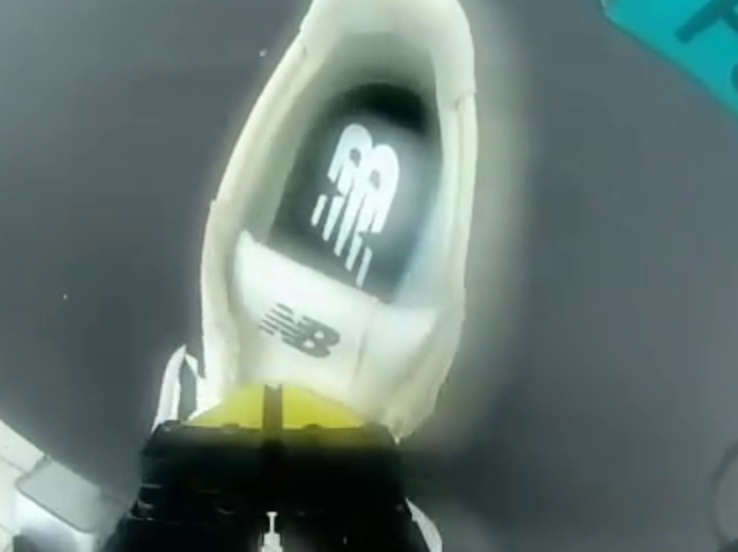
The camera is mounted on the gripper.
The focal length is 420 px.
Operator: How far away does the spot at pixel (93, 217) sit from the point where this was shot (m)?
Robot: 0.193 metres.
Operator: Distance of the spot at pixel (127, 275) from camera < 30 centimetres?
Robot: Yes.
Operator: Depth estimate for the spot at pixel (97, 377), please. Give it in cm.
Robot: 19.6 centimetres.
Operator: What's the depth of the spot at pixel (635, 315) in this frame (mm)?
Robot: 223 millimetres.
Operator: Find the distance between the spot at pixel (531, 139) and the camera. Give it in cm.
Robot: 21.2 centimetres.
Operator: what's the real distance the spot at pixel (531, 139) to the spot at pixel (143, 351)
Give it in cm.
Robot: 23.8 centimetres.
